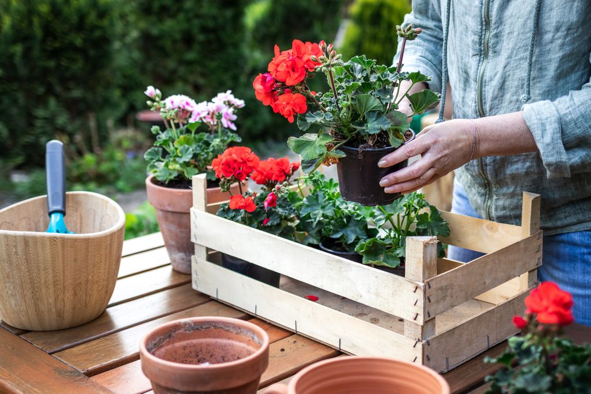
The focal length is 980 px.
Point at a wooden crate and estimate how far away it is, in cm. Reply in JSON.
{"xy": [375, 296], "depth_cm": 131.6}
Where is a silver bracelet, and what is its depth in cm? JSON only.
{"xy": [472, 141], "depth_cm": 134.5}
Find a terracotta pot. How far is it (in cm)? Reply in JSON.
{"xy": [362, 377], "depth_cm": 106.6}
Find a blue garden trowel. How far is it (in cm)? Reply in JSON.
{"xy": [55, 187], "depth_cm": 154.2}
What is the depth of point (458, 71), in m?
1.537
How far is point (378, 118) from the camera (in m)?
1.294
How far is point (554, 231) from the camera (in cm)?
150.8
